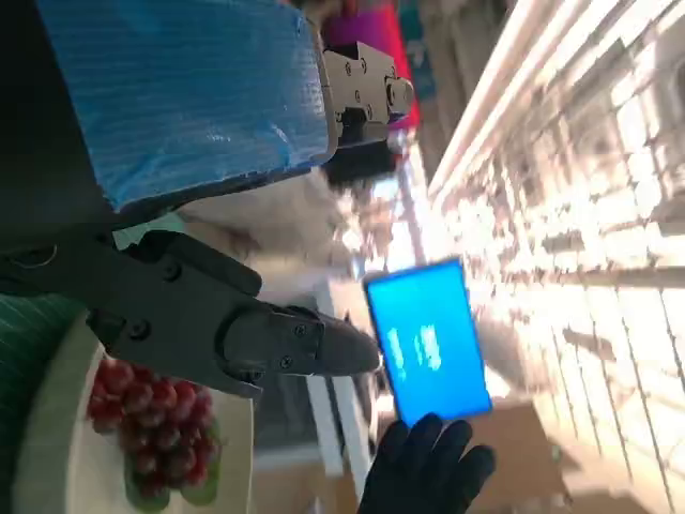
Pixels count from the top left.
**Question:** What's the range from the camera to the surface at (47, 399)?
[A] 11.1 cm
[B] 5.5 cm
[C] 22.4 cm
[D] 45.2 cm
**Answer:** C

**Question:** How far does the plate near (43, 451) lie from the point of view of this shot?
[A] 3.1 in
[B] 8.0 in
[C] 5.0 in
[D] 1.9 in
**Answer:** B

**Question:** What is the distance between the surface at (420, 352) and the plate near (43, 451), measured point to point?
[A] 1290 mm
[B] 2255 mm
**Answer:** A

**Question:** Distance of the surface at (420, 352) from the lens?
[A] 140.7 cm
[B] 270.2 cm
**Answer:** A

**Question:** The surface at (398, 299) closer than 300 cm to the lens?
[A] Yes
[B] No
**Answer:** A

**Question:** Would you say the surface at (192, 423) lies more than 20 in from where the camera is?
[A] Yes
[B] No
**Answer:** B

